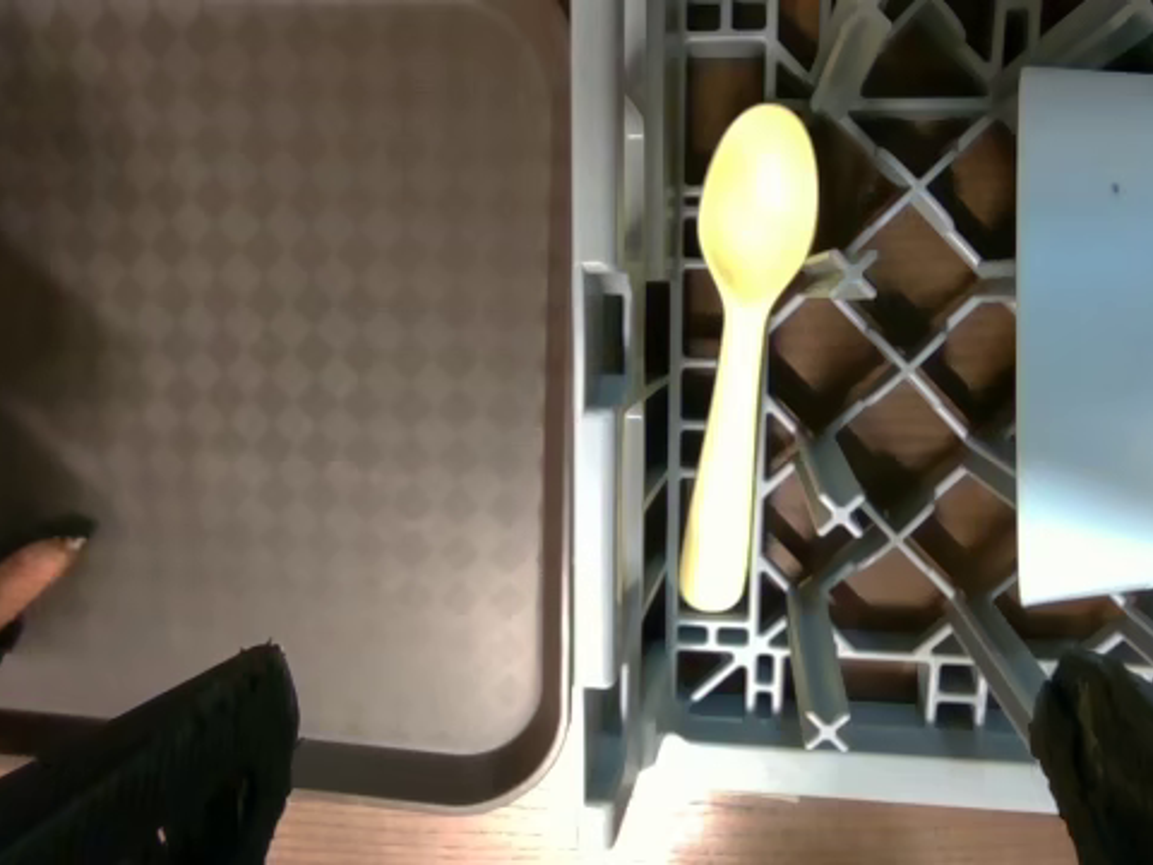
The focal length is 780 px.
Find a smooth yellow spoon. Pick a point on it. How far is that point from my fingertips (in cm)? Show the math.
Where the fingertips would meet: pixel (656, 715), depth ≈ 9.5 cm
Smooth yellow spoon: pixel (757, 207), depth ≈ 21.2 cm
Ahead = object depth - fingertip depth = 21.2 - 9.5 = 11.7 cm
Right of the fingertips ≈ 2.7 cm
Down from the fingertips ≈ -9.5 cm
Straight-line distance = √(ahead² + right² + down²) = √(11.7² + 2.7² + (-9.5)²) = 15.3 cm
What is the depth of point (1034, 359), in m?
0.131
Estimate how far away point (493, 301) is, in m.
0.265
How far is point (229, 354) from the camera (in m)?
0.279
